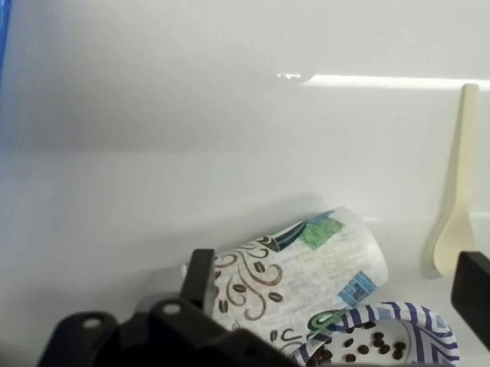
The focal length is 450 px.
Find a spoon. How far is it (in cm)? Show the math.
Position in the image: (456, 238)
Endpoints: (449, 274), (475, 121)
Apparent size = sqrt((475 - 449)^2 + (274 - 121)^2) = 155 px
Real size: about 11.8 cm
Distance = focal length * real size / apparent size = 450 * 11.8 / 155 = 34.3 cm
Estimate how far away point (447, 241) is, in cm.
34.1
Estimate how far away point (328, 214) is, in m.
0.303
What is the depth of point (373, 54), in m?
0.281
